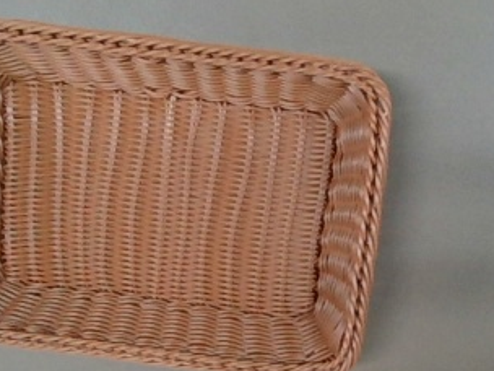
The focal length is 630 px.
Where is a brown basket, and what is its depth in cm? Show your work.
Pixel: (142, 197)
Edge pixels: (127, 359), (165, 39)
Span in the image = sqrt((165 - 127)^2 + (359 - 39)^2) = 322 px
Actual span ≈ 24.6 cm
Depth = focal length * actual span / span in the image = 630 * 24.6 / 322 = 48.1 cm
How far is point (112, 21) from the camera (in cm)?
51.1
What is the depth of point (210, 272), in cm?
54.2
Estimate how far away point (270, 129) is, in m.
0.52
